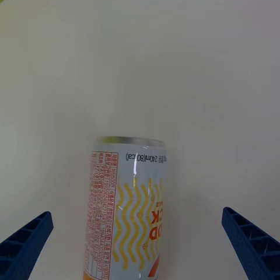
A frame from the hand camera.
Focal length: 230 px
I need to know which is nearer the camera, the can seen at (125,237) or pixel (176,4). the can seen at (125,237)
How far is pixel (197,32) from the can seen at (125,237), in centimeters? 16.8cm
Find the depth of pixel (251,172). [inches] 7.0in
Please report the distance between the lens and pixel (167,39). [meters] 0.195m
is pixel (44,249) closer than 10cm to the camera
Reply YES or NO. NO
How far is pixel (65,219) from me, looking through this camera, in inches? 7.2in
